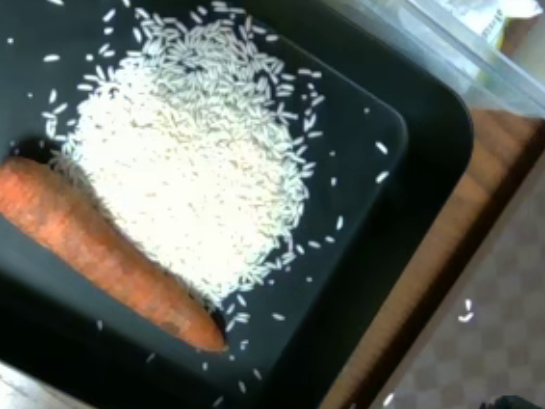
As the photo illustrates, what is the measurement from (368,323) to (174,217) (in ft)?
0.317

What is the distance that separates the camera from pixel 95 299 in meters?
0.280

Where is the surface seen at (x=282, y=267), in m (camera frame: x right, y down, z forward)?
(0.003, 0.030, 0.299)

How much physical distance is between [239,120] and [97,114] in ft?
0.209

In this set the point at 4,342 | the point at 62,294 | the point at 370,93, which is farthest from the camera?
the point at 370,93

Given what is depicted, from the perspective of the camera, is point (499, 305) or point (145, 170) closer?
point (145, 170)

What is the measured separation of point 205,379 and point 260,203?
88mm

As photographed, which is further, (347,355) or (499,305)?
(499,305)

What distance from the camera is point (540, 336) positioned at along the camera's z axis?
0.338 m

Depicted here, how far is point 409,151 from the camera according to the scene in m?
0.305

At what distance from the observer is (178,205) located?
28.0cm

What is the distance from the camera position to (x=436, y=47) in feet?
0.756

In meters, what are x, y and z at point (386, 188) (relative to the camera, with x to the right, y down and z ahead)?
(0.052, -0.008, 0.306)

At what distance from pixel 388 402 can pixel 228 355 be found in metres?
0.087

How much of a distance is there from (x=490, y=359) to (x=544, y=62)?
149 mm

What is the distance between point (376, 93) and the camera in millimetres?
298

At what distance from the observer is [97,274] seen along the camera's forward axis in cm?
25.9

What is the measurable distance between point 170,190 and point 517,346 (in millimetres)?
196

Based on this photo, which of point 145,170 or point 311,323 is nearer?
point 145,170

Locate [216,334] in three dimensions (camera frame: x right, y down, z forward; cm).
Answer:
(-2.6, 6.0, 28.6)

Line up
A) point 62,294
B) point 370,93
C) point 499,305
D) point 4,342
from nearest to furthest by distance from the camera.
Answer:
point 4,342 < point 62,294 < point 370,93 < point 499,305

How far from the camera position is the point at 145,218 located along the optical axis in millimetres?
276

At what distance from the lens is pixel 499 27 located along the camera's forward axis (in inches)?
11.24
